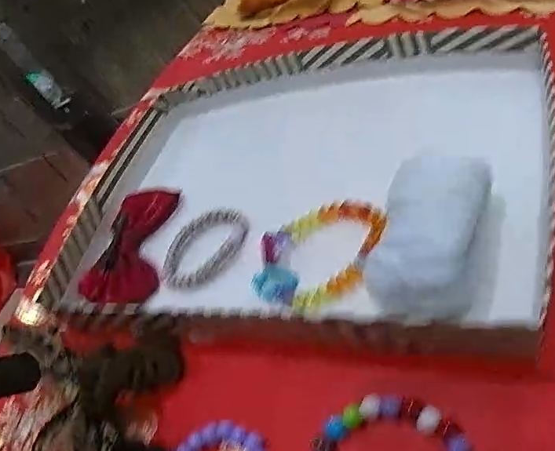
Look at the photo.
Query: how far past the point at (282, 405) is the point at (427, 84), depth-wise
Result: Approximately 10.9 centimeters.
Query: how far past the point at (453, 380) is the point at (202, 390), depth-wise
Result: Approximately 5.8 centimeters.
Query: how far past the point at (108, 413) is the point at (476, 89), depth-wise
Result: Approximately 4.9 centimeters.
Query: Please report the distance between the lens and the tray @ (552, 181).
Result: Roughly 20.3 centimeters from the viewpoint.
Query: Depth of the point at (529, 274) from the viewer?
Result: 20.1 centimeters, roughly.
